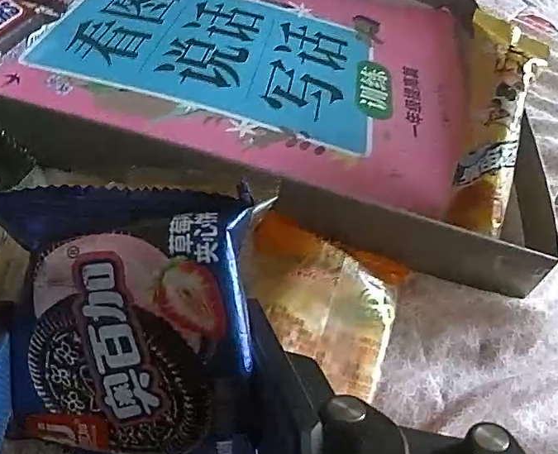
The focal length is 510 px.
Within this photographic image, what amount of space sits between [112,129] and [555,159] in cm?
22.6

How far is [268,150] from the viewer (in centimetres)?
20.2

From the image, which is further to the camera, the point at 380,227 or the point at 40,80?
the point at 40,80

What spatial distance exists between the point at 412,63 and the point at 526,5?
30.7cm

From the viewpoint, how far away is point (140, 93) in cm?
20.6

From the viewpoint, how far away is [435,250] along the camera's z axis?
6.46 inches

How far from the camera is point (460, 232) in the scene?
15.7cm

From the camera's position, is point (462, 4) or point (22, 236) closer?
point (22, 236)

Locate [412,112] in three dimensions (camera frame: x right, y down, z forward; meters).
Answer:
(0.069, -0.054, 0.244)

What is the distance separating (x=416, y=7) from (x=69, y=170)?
0.26 metres

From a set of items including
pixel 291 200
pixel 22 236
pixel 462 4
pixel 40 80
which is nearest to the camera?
pixel 22 236

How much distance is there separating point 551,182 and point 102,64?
23.5cm

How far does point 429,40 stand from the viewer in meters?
0.29

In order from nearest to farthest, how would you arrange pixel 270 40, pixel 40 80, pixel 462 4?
1. pixel 40 80
2. pixel 270 40
3. pixel 462 4

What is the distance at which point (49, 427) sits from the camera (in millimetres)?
94

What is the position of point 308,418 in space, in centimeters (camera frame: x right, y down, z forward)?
(0.6, 3.2, 8.1)

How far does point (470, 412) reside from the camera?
15.0 cm

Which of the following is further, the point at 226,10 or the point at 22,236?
the point at 226,10

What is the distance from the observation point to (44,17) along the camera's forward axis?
21.2cm

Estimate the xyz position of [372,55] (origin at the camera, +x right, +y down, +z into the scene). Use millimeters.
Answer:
(56, -93, 272)

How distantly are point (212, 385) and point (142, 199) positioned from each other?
0.131 ft

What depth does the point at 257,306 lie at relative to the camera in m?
0.11

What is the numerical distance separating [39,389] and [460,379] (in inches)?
5.13
